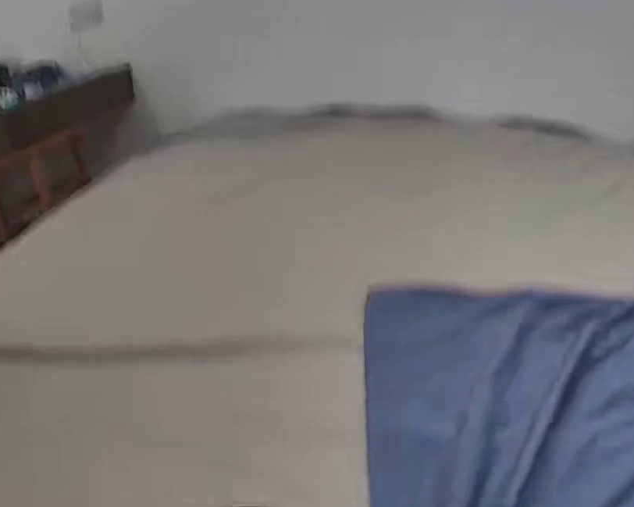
Which of pixel 487,33 and pixel 93,443 is at the greater distance from the camera?
Pixel 487,33.
Distance of pixel 361,26 from the lens? Roughly is fine.
The depth is 1.3 m.
How far off is pixel 88,38 from whoever took this picture? Roughly is fine.
That's 1.5 m.
